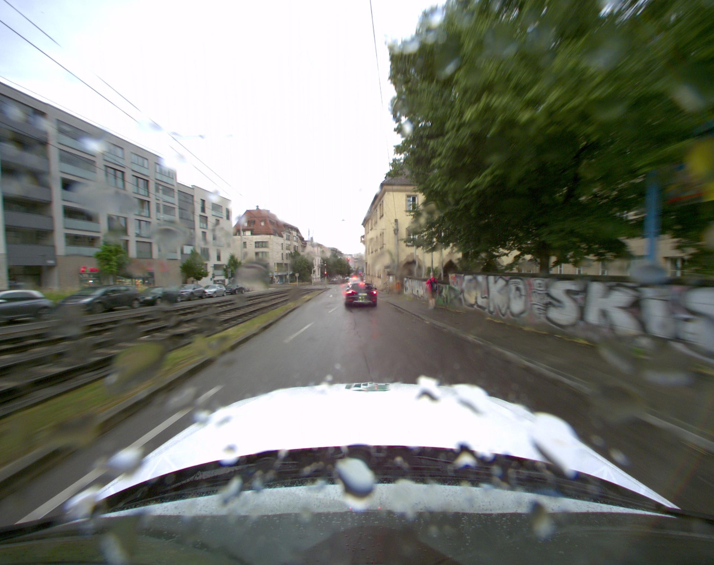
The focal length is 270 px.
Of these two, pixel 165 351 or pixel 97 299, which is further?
pixel 97 299

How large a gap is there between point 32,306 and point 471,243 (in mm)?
19402

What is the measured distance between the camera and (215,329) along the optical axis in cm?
917

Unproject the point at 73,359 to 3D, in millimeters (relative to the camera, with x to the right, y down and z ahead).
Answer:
(-6091, 1625, 6027)

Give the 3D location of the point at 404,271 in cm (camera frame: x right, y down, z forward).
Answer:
(621, -138, 3456)

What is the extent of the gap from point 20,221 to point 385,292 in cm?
3600

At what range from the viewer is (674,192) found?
530cm

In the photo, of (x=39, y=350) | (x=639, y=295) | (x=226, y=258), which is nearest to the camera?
(x=639, y=295)

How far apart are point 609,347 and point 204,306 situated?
780 inches

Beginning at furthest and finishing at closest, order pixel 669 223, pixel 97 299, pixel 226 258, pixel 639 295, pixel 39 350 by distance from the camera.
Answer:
1. pixel 226 258
2. pixel 97 299
3. pixel 39 350
4. pixel 669 223
5. pixel 639 295

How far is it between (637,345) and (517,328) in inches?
122

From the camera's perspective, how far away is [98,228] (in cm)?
3228

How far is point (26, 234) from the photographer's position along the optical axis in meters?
27.9

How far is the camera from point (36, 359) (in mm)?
5954

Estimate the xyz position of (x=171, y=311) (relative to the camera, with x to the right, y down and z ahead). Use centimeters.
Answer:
(-1049, 162, 1574)

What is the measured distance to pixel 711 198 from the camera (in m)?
4.69

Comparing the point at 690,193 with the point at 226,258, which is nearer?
the point at 690,193

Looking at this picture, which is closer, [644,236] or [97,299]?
[644,236]

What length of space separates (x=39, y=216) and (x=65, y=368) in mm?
36061

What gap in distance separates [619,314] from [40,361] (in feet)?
37.0

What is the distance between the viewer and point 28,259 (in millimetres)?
26524

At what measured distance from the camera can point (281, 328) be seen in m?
9.35

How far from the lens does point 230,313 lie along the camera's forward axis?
14.6 metres
